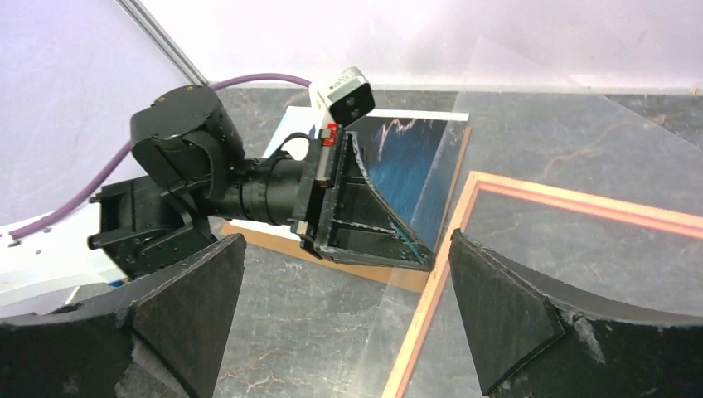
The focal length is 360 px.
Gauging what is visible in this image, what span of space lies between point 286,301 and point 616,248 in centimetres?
47.4

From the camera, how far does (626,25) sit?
0.506 m

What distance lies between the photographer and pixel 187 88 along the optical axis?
0.265 m

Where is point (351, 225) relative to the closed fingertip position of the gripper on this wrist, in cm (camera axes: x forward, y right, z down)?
(12.5, 0.3, 0.3)

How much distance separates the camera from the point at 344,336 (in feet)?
1.705

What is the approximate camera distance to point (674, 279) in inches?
16.70

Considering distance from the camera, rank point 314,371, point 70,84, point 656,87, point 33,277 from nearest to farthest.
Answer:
point 33,277
point 314,371
point 656,87
point 70,84

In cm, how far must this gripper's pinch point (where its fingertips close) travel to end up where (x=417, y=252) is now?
12.5

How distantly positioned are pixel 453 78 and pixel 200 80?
0.695m

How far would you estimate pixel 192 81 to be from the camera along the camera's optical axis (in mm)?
991

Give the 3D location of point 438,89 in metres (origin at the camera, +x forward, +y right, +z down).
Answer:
(0.694, 0.173, -0.214)

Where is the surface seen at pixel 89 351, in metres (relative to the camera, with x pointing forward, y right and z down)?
(0.060, -0.044, 0.026)

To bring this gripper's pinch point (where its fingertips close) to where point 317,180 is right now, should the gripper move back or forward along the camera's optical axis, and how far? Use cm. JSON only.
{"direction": "forward", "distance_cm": 12.1}

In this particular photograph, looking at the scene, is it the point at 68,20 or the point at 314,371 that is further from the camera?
the point at 68,20

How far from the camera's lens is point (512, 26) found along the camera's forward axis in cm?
56.8

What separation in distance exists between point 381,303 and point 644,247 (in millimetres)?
348

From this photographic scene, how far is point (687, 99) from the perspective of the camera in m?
0.527

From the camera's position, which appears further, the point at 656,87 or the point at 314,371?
the point at 656,87

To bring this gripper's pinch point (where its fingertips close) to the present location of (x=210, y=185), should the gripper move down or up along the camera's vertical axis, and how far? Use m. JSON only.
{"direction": "up", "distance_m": 0.029}

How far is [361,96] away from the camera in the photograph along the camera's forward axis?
31.0cm

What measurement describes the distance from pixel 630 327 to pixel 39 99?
95.4cm

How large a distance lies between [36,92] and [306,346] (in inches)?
28.37

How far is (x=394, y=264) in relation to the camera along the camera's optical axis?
266 millimetres

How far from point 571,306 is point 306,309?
52.2 centimetres

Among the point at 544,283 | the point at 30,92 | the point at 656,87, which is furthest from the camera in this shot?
the point at 30,92

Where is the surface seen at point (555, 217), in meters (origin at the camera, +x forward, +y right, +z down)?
(0.505, 0.292, 0.025)
